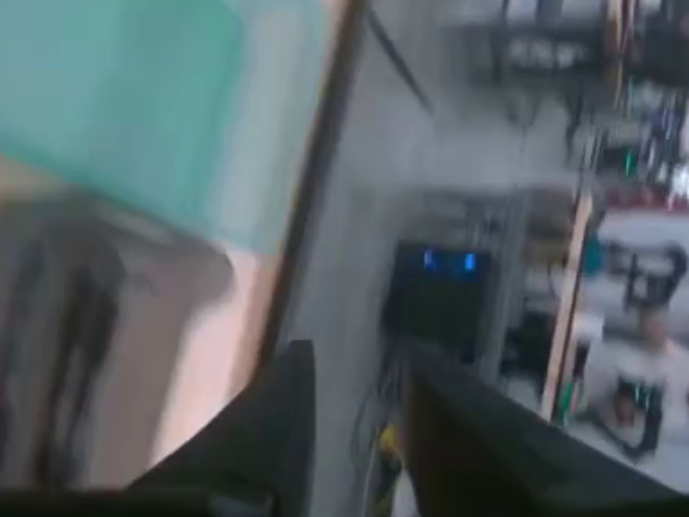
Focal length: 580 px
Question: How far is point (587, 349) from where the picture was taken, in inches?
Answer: 133.3 in

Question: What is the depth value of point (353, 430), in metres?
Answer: 3.025 m

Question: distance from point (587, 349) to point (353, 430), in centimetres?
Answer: 141.9 cm

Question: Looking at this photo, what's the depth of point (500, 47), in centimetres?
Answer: 356.7 cm

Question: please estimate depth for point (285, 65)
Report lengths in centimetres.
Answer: 44.1 cm

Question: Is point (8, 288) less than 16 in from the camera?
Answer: Yes

